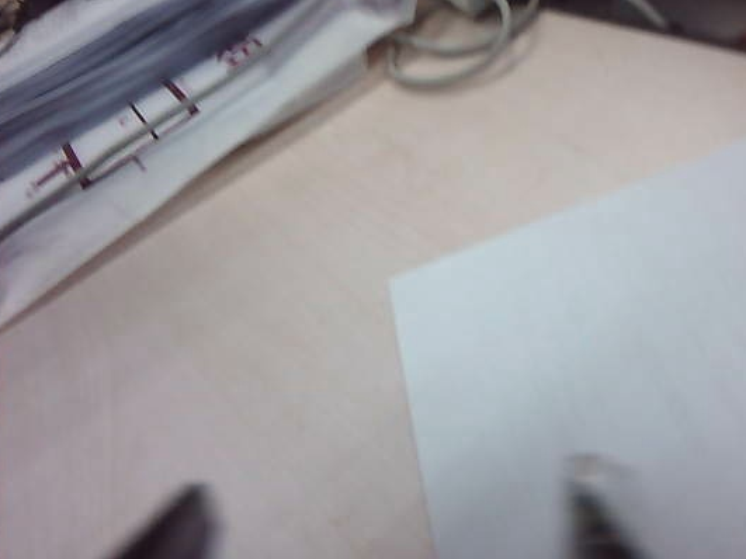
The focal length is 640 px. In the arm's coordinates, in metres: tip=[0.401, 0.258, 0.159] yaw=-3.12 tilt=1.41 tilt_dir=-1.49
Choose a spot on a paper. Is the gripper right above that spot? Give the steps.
Paper: pixel (684, 329)
Where the gripper would land: below the image
Error right in the image ~ 0.064 m
Error up in the image ~ 0.118 m
Image right, in the arm's axes = (cos(yaw), sin(yaw)) = (cos(-3.12), sin(-3.12)) = (-1.000, -0.022)
Image up, in the arm's axes = (-sin(yaw), cos(yaw)) = (0.022, -1.000)
Move = error right * image right + error up * image up = 0.064 * (-1.000, -0.022) + 0.118 * (0.022, -1.000) = (-0.061, -0.119) m
Target = tip + move = (0.401, 0.258) + (-0.061, -0.119) = (0.340, 0.139) m
Length of the move = sqrt((-0.061)**2 + (-0.119)**2) = 0.134 m
Lined up (within 0.02 m)? 0.134 >= 0.02, so no
